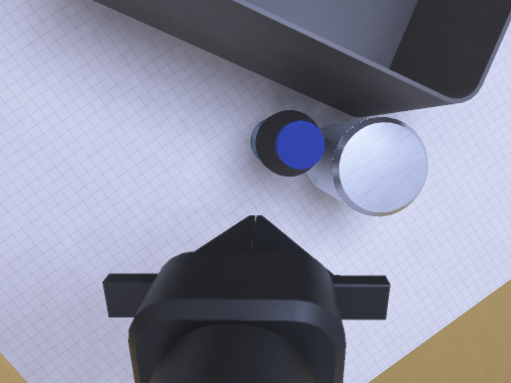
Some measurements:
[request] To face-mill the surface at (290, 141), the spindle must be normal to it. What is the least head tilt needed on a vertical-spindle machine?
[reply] 0 deg
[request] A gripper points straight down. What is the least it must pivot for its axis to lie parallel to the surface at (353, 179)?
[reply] 90 deg
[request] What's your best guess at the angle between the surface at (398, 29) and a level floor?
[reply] 1 deg
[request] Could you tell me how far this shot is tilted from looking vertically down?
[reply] 10 deg
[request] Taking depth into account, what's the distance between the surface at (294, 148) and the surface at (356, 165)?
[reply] 6 cm
